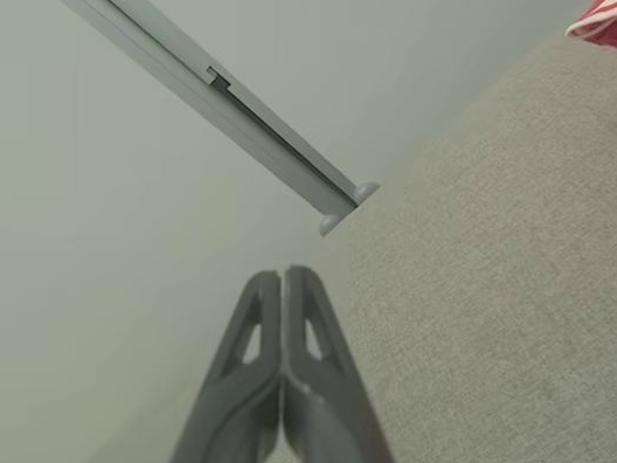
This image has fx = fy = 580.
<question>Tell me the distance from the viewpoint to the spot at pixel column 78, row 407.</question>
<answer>Around 1.031 metres</answer>
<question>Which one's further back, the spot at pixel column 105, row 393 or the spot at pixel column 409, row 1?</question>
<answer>The spot at pixel column 105, row 393</answer>
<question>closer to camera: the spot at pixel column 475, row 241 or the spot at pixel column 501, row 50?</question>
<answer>The spot at pixel column 475, row 241</answer>
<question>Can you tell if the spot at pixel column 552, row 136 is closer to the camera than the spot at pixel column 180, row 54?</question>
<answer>Yes</answer>
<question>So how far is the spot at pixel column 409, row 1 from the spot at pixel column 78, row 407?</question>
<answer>Around 0.874 metres</answer>
